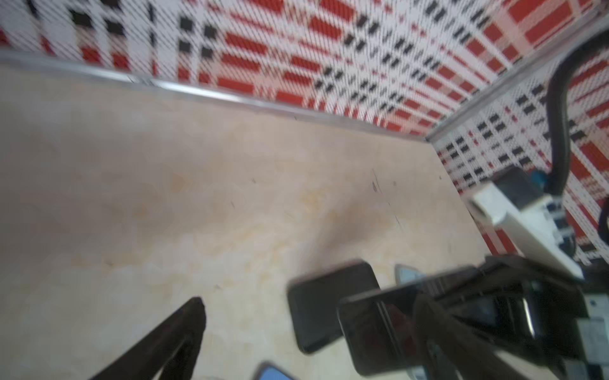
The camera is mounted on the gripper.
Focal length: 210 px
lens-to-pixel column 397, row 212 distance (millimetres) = 461
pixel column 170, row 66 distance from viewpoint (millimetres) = 340
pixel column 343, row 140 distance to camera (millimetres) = 479
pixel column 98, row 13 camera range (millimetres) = 261
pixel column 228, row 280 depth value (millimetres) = 244
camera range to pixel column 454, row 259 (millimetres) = 491
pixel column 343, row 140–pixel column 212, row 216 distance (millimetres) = 320
